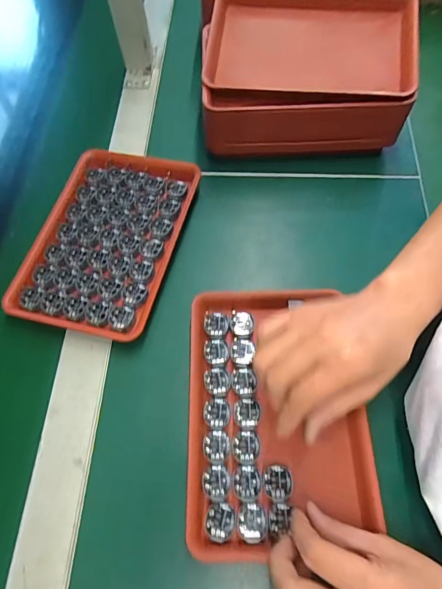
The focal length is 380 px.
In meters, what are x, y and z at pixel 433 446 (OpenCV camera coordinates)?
(0.157, 0.114, 0.273)

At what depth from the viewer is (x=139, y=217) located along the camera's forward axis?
1.468 feet

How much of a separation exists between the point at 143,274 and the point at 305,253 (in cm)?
19.1

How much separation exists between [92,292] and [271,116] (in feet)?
0.92

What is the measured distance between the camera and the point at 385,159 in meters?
0.51

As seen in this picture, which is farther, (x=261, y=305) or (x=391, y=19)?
(x=391, y=19)

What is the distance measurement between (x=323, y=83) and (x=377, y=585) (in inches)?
22.04

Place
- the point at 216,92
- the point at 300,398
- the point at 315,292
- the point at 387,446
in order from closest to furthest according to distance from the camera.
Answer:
1. the point at 300,398
2. the point at 387,446
3. the point at 315,292
4. the point at 216,92

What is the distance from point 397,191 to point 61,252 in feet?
1.35

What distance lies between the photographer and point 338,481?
31.5 centimetres

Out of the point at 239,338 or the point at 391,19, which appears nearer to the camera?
the point at 239,338

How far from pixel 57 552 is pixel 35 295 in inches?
9.77

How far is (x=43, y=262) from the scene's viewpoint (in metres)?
0.42

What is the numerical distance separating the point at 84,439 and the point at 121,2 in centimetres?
54.2

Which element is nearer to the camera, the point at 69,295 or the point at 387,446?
the point at 387,446

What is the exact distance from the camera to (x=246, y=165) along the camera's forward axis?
49.8cm

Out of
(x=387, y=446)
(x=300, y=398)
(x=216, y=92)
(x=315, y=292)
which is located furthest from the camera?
(x=216, y=92)

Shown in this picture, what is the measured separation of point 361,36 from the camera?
499 mm

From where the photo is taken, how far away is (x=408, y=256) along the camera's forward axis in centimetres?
31.5

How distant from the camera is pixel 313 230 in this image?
1.508ft

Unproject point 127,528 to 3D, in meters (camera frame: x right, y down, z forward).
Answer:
(-0.114, 0.285, 0.433)

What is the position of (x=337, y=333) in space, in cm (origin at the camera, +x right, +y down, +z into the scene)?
(8.3, 2.9, 26.9)

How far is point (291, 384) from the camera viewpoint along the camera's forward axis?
271 mm
